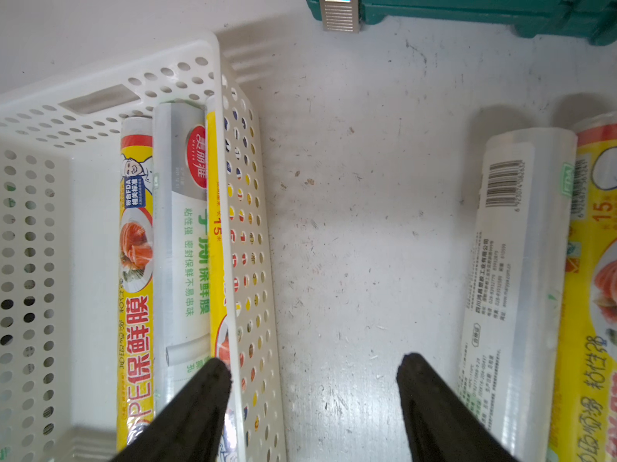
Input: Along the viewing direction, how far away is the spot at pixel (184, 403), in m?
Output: 0.076 metres
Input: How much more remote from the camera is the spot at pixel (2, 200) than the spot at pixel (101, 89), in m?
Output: 0.045 metres
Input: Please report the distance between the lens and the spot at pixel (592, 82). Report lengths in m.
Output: 0.189 metres
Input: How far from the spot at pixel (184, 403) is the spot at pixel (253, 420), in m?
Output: 0.110 metres
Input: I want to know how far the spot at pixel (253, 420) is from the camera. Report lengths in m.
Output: 0.165 metres
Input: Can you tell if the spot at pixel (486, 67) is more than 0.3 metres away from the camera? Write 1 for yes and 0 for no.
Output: 0
